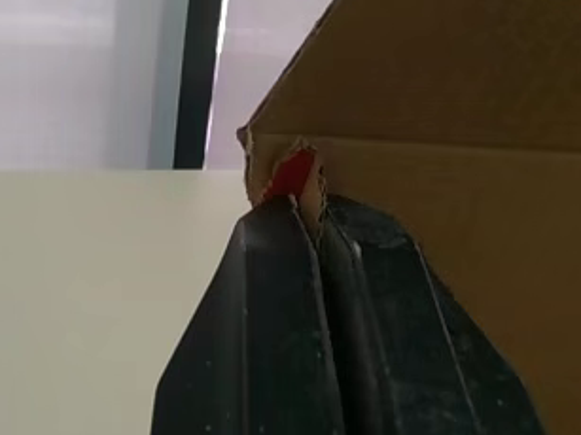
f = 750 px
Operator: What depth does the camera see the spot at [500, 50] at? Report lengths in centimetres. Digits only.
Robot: 9.6
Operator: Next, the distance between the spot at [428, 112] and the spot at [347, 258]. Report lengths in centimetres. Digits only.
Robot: 3.4
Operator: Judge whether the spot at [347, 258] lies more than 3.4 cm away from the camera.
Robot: yes
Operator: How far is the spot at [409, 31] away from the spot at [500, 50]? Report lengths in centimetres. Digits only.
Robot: 1.4
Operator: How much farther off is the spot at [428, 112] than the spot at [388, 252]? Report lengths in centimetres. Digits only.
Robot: 2.5
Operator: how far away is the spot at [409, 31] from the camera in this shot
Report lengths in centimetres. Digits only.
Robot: 9.0
